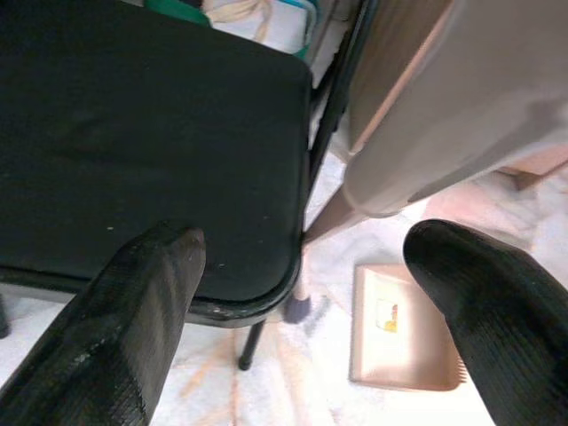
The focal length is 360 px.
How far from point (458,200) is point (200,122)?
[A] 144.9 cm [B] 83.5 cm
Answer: B
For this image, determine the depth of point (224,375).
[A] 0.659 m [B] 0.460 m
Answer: A
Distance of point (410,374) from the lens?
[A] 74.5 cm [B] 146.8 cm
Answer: A
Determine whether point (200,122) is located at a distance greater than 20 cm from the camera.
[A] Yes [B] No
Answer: A
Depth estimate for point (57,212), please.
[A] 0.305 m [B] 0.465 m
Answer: A
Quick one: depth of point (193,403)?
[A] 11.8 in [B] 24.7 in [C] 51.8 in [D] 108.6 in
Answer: B
